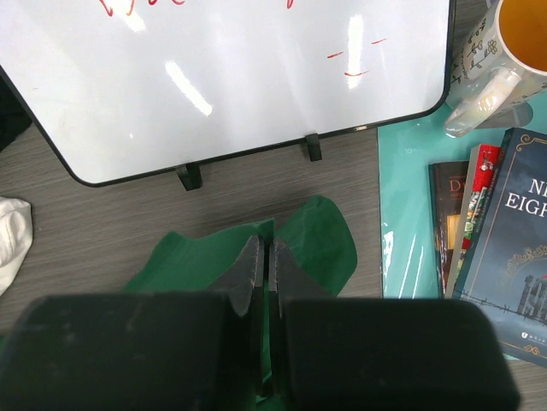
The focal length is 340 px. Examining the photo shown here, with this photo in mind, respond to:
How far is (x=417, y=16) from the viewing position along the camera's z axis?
0.29 metres

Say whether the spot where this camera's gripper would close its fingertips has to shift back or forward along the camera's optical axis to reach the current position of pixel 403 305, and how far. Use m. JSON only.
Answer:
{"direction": "back", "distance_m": 0.115}

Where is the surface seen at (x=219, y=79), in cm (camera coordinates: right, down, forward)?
(-5.3, -12.1, 32.0)

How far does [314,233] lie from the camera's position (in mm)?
296

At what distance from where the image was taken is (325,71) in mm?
318

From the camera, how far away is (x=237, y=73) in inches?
12.49

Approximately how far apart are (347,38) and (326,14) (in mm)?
29

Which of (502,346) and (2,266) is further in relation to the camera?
(2,266)

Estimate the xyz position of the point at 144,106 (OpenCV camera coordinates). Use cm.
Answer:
(-13.1, -9.9, 33.4)

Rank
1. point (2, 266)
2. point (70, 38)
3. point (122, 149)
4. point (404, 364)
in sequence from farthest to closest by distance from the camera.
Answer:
point (2, 266) > point (122, 149) > point (70, 38) > point (404, 364)

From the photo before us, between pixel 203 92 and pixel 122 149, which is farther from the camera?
pixel 122 149

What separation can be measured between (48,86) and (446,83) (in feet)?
1.27

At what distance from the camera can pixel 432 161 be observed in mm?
371

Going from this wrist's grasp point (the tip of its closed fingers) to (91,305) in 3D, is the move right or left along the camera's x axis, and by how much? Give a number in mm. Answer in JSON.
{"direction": "left", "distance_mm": 16}

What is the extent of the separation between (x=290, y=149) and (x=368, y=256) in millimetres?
151

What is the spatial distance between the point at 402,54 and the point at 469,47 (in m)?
0.06

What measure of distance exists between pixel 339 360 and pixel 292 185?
14.09 inches

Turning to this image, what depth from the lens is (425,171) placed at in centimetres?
37.2

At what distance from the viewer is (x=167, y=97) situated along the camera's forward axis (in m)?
0.33

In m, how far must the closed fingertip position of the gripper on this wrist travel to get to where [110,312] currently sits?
0.12

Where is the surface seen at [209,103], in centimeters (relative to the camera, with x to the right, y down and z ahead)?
(-6.5, -10.2, 33.4)

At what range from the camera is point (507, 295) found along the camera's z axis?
31.2 cm

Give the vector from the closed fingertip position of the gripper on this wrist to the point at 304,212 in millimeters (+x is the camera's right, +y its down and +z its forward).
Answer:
(29, -11, 145)

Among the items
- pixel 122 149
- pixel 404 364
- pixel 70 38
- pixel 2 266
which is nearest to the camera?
pixel 404 364

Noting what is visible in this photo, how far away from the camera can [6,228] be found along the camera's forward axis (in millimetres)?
391

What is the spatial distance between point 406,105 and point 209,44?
0.20 metres

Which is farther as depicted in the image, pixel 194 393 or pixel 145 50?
pixel 145 50
